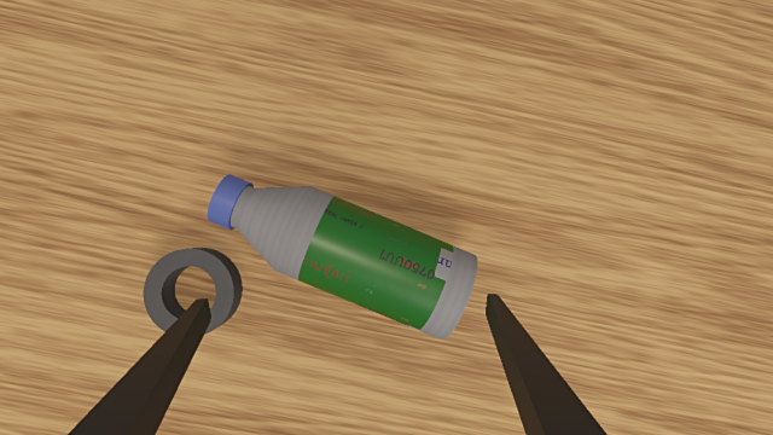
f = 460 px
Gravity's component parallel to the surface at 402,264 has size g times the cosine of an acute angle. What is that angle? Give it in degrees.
approx. 76°

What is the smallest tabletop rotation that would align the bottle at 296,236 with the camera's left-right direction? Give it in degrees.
approx. 23°

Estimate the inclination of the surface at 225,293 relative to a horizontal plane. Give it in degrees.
approx. 0°

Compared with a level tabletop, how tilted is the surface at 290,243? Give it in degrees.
approx. 15°

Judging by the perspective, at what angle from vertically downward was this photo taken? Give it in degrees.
approx. 3°

